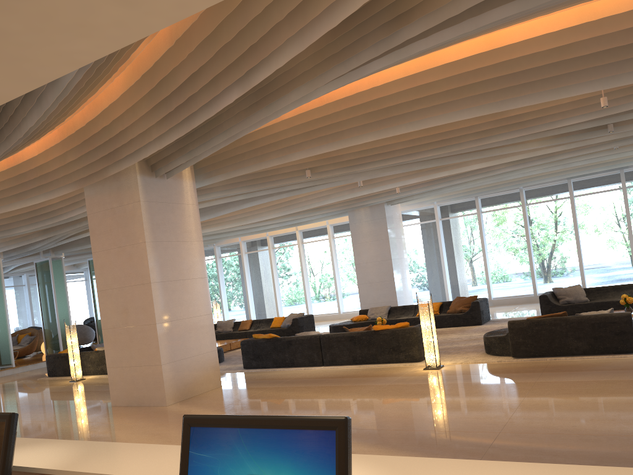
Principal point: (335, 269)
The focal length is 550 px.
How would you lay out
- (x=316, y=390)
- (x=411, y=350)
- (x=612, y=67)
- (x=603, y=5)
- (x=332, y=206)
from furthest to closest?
1. (x=332, y=206)
2. (x=411, y=350)
3. (x=316, y=390)
4. (x=612, y=67)
5. (x=603, y=5)

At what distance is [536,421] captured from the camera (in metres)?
5.18

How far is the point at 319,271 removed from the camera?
20663 mm

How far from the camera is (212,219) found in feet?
54.0

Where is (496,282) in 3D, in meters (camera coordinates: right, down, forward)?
(5.12, 0.44, 17.49)

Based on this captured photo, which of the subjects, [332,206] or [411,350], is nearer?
[411,350]

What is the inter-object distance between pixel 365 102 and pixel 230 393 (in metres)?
4.84

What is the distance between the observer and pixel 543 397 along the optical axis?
235 inches

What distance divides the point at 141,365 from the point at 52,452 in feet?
21.5

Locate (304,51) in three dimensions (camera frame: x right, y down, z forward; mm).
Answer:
(-302, -2115, 5334)

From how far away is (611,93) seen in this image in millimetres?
8131

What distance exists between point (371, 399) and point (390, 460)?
17.8ft

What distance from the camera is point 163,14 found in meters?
1.92

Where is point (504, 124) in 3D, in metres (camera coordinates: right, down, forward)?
(2.73, -2.34, 8.88)

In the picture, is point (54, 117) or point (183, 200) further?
point (183, 200)

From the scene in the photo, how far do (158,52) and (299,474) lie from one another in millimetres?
4993

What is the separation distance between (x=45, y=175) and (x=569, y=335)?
8.33 metres

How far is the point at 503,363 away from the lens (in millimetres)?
8116

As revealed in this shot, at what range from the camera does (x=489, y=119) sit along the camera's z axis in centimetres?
882

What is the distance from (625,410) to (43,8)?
5424mm

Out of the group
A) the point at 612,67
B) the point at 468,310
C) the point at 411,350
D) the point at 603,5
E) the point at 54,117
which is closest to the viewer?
the point at 603,5

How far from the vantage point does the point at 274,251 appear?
21620 millimetres

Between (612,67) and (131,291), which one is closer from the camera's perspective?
(612,67)
